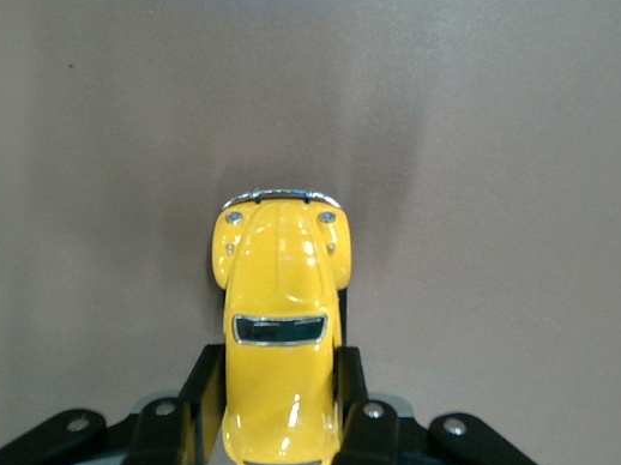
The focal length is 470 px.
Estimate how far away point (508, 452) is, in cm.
10.0
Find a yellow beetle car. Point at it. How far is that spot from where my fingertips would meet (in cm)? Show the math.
Where the fingertips would meet: at (284, 373), depth: about 16.4 cm
Yellow beetle car: at (281, 255), depth: about 14.0 cm
Ahead = object depth - fingertip depth = 14.0 - 16.4 = -2.4 cm
Right of the fingertips: about 0.1 cm
Down from the fingertips: about -4.4 cm
Straight-line distance = sqrt(ahead^2 + right^2 + down^2) = sqrt((-2.4)^2 + 0.1^2 + (-4.4)^2) = 5.0 cm
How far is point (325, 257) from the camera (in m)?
0.14
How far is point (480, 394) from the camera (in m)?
0.17
